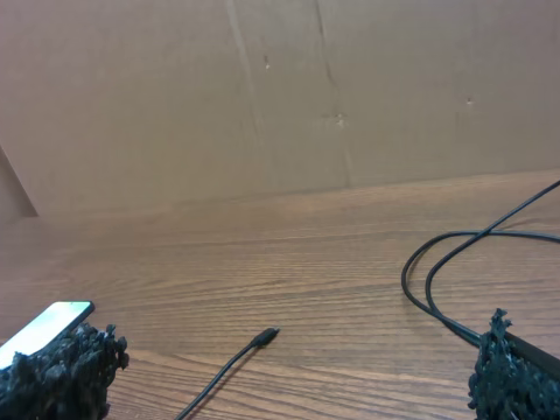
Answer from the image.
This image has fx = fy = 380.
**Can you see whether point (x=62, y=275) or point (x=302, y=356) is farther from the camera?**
point (x=62, y=275)

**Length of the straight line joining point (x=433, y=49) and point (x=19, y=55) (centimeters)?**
78.0

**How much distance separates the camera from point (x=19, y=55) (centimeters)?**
77.2

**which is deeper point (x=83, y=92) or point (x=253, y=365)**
point (x=83, y=92)

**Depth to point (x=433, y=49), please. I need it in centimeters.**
51.1

